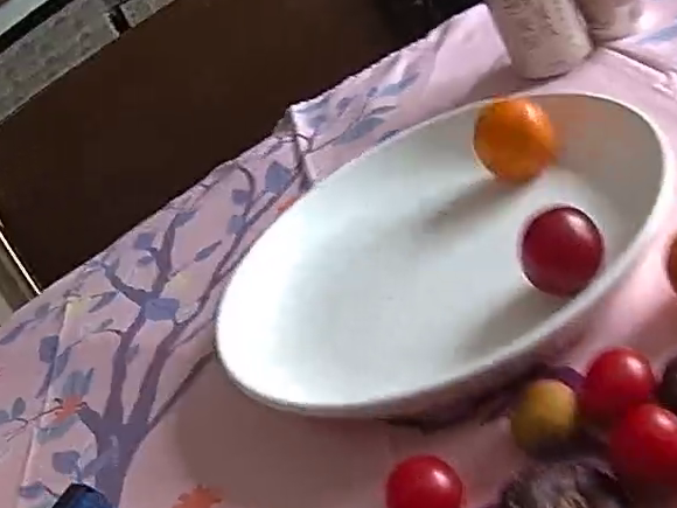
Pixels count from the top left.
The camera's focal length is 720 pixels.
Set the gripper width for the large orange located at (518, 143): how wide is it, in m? That'd be about 0.047 m.
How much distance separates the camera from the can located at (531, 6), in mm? Looks like 493 mm.
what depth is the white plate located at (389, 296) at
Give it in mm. Looks like 393 mm.
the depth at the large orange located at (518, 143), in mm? Close to 404 mm.
